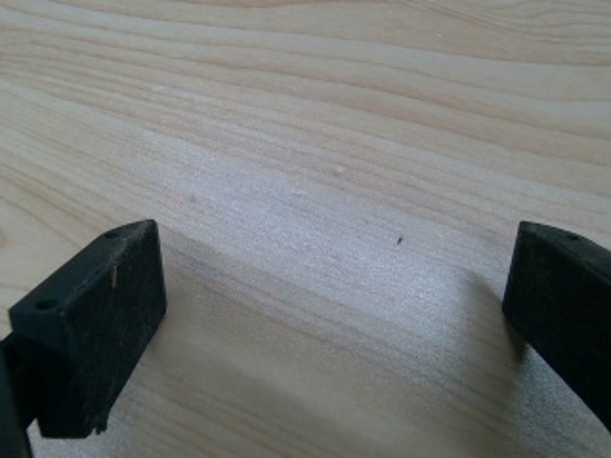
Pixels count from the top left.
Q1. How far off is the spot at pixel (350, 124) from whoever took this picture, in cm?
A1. approximately 12.5 cm

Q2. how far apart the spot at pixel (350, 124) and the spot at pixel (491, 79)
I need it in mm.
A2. approximately 50 mm

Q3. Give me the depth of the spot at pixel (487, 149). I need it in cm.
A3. approximately 12.2 cm

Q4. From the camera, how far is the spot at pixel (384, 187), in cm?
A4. approximately 11.5 cm

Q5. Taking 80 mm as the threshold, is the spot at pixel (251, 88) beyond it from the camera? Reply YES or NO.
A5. YES

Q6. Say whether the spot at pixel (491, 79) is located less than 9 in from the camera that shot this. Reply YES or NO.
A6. YES

